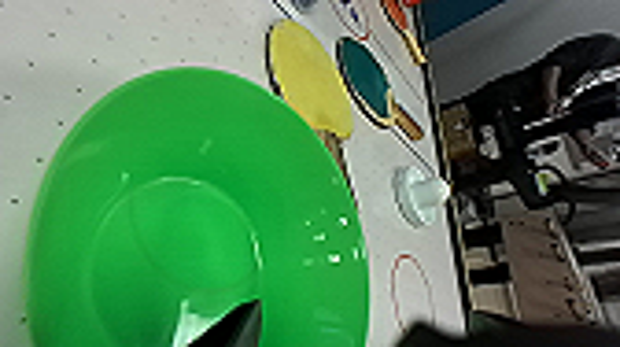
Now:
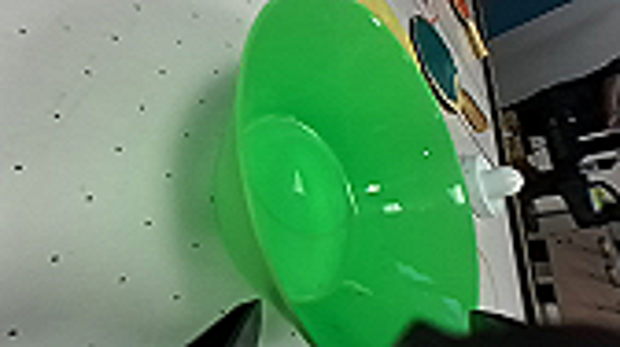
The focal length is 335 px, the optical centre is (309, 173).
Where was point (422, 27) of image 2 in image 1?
[350, 48]
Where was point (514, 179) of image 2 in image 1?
[442, 190]
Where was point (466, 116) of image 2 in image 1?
[400, 126]
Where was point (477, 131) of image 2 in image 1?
[413, 139]
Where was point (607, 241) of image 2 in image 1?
[552, 221]
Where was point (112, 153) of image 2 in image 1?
out of view
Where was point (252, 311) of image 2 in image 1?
on the gripper
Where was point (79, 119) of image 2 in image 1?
out of view
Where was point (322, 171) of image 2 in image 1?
[228, 222]
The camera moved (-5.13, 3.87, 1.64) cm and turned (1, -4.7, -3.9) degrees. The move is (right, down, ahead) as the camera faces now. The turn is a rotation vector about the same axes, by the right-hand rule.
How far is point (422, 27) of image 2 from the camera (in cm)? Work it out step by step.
In image 1: (350, 48)
Lens distortion: small
With the camera's turn undone = (350, 48) rotated by (-1, 4.7, 3.9) degrees = (386, 57)
Shift in x = 386 - 422 = -36 px
Pixels from centre = 386 - 309 = 77 px
Depth = (focal length * move right - pixels from centre * move ahead) / shift = (335 * (-5.13) - 77 * 1.64) / (-36) = (-1718.55 - 126.28) / (-36) = -1844.83 / (-36) = 51.2 cm
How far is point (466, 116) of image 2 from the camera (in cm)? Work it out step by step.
In image 1: (400, 126)
Lens distortion: small
With the camera's turn undone = (400, 126) rotated by (-1, 4.7, 3.9) degrees = (433, 138)
Shift in x = 433 - 466 = -33 px
Pixels from centre = 433 - 309 = 124 px
Depth = (focal length * move right - pixels from centre * move ahead) / shift = (335 * (-5.13) - 124 * 1.64) / (-33) = (-1718.55 - 203.36) / (-33) = -1921.91 / (-33) = 58.2 cm
